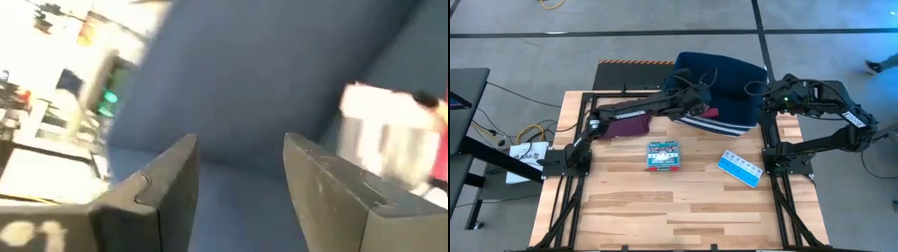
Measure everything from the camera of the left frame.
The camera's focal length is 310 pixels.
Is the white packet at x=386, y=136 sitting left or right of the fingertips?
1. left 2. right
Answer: 2.
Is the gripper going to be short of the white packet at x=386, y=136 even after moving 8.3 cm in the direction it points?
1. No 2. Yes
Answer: 2.
